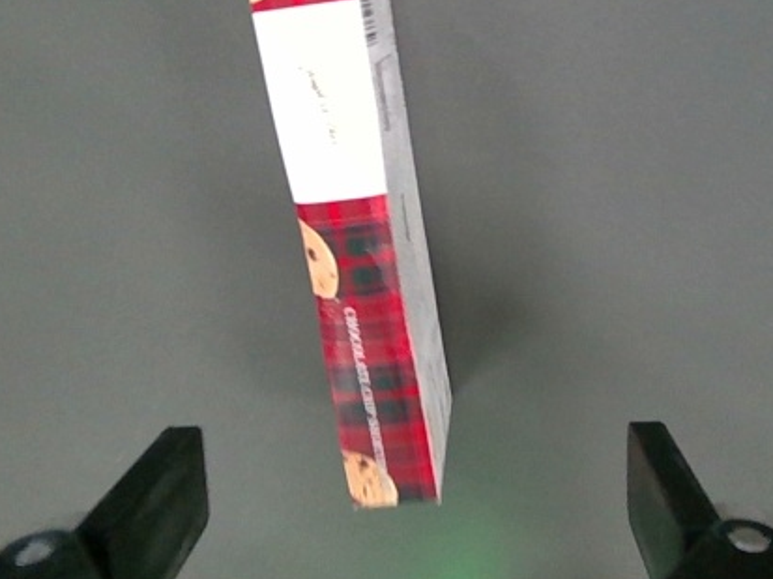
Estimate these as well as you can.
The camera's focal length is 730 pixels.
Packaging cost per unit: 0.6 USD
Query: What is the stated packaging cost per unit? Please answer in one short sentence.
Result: The packaging cost per unit is 0.6 USD.
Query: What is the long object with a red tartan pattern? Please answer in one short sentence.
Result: It is a box of chocolate chip biscuits.
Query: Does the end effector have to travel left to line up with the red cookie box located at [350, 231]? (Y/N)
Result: Y
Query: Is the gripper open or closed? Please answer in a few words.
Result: The gripper is open.
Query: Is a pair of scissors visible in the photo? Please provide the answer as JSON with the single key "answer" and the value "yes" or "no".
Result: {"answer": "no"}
